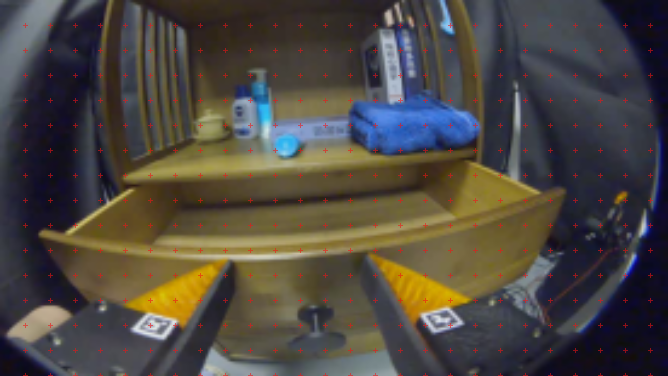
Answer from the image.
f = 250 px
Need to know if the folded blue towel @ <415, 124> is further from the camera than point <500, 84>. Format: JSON {"value": false}
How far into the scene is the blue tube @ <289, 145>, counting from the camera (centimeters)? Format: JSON {"value_cm": 32.6}
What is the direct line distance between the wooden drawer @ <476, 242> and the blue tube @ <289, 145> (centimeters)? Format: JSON {"value_cm": 25.9}
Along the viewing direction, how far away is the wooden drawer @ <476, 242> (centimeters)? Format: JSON {"value_cm": 16.8}
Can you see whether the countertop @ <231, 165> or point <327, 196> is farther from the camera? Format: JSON {"value": "point <327, 196>"}
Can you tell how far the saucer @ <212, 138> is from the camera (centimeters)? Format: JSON {"value_cm": 50.8}
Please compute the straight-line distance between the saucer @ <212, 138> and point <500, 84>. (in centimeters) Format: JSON {"value_cm": 105.8}
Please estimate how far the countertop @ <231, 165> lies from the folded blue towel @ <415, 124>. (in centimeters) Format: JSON {"value_cm": 24.9}
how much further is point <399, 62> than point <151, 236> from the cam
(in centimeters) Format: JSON {"value_cm": 12.1}
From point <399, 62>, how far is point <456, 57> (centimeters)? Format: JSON {"value_cm": 44.3}
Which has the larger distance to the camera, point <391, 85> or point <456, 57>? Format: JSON {"value": "point <456, 57>"}
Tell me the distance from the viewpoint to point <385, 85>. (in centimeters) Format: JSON {"value_cm": 46.2}
